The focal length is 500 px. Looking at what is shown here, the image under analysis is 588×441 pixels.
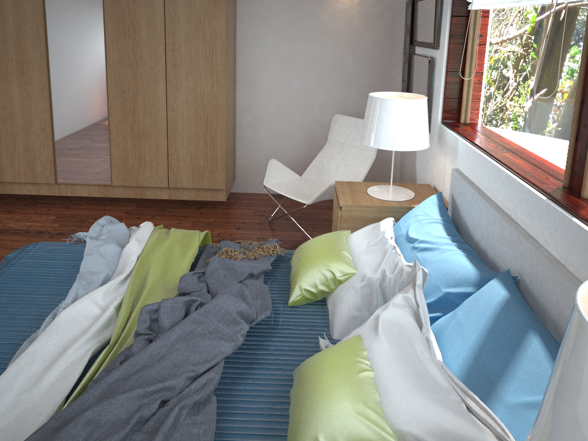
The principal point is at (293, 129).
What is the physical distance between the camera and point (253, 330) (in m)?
1.96

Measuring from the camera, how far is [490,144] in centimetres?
252

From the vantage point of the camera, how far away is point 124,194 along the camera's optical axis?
392 centimetres

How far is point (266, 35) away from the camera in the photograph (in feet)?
13.8

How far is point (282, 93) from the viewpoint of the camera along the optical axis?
4304 millimetres

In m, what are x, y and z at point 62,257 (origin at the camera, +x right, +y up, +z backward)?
(-1.16, -0.64, -2.52)

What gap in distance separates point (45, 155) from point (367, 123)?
2.53 metres

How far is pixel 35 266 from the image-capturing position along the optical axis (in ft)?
7.95

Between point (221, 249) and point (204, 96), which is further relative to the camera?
point (204, 96)

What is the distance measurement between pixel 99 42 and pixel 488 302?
10.2 ft

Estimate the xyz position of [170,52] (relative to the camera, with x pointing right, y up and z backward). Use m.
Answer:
(-0.90, 0.56, -3.66)

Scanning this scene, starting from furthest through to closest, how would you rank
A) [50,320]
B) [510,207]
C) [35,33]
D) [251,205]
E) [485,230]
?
1. [251,205]
2. [35,33]
3. [485,230]
4. [510,207]
5. [50,320]

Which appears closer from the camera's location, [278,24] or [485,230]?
[485,230]

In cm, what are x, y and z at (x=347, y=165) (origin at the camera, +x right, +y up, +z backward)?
(41, -27, -379)

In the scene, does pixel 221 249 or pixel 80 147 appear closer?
pixel 221 249

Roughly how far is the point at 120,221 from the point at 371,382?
2.81 meters

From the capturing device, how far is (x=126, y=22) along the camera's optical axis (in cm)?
362

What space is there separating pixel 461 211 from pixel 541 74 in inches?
31.0

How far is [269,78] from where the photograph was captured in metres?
4.28

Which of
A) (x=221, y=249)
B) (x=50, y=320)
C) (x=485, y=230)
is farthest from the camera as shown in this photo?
(x=221, y=249)

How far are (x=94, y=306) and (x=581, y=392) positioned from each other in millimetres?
1795

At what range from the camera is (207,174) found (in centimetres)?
384

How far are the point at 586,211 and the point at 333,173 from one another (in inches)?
92.5
